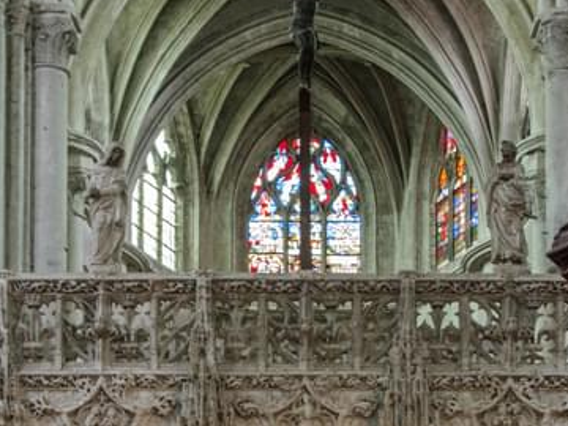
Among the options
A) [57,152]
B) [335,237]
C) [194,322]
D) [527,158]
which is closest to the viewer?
[194,322]

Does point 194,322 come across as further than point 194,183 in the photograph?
No

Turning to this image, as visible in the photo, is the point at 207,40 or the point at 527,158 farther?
the point at 207,40

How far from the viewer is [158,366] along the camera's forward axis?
2143 centimetres

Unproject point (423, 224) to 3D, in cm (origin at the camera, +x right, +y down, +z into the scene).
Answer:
(317, 27, 4724)

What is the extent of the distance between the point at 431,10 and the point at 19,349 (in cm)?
2007

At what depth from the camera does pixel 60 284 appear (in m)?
21.6

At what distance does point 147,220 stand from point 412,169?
6.78 m

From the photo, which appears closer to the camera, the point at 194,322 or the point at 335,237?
the point at 194,322

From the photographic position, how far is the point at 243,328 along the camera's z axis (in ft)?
70.9

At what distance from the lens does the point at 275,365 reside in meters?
21.5

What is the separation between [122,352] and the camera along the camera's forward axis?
21685mm

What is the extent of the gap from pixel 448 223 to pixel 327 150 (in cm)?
442

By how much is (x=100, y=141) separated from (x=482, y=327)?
17169 millimetres

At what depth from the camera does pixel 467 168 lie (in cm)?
4459

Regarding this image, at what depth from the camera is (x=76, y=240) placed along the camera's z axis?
31950 mm

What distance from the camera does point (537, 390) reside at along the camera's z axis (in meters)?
21.3

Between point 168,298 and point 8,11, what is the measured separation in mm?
5801

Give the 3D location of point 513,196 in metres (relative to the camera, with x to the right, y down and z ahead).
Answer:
(2.52, -0.18, 22.81)

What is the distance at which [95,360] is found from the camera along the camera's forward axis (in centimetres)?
2150

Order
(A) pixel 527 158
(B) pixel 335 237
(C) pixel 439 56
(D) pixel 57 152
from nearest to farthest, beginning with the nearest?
(D) pixel 57 152 → (A) pixel 527 158 → (C) pixel 439 56 → (B) pixel 335 237

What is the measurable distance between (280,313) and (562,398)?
305 cm

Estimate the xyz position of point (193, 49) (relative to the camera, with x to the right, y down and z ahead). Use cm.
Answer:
(-184, -330, 4230)
